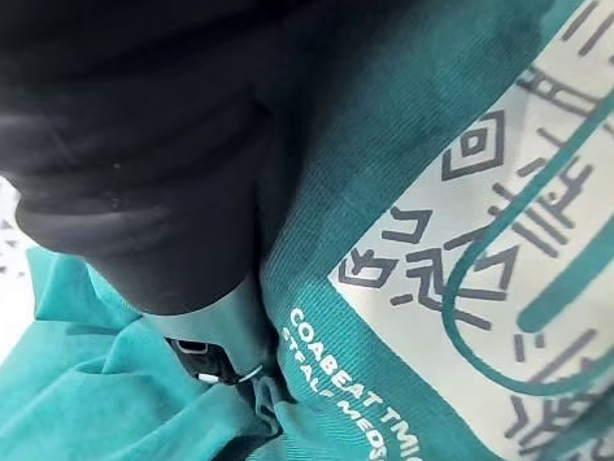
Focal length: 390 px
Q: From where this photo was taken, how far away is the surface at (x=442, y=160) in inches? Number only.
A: 2.9
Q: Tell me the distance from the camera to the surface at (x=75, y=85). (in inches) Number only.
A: 2.4
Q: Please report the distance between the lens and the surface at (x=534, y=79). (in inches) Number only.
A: 2.7
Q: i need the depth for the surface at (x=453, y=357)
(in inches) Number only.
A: 2.7
